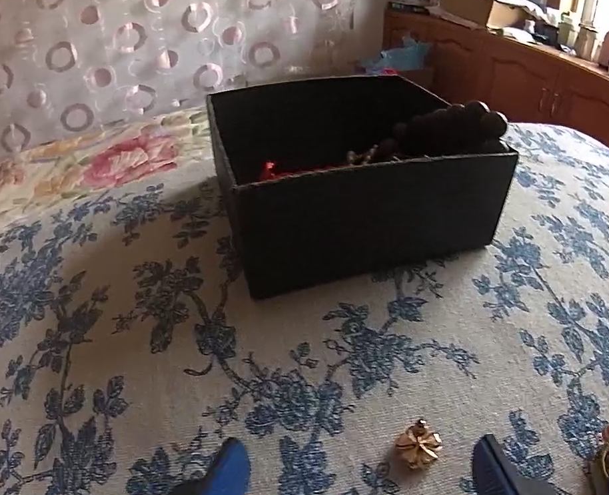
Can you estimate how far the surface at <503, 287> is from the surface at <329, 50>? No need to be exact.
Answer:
2.07 meters
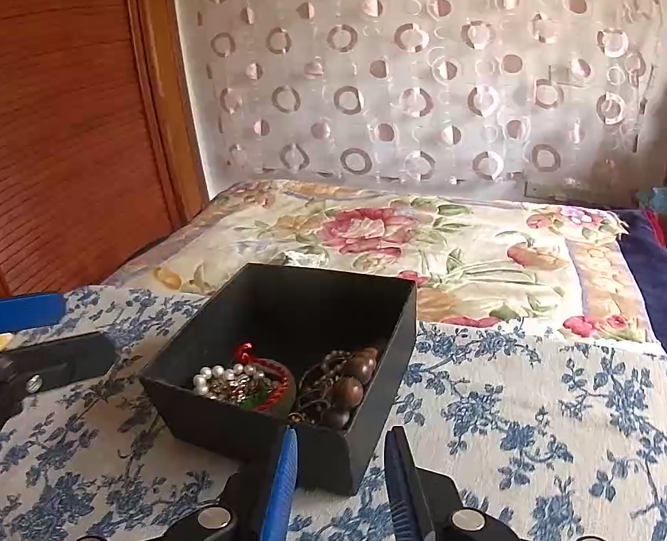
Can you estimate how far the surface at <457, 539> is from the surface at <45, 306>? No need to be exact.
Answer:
0.21 meters
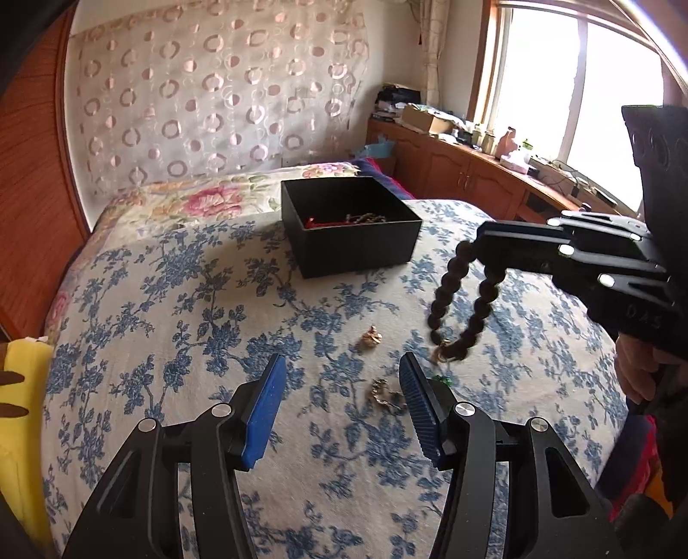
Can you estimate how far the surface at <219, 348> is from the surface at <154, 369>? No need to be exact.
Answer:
0.06 meters
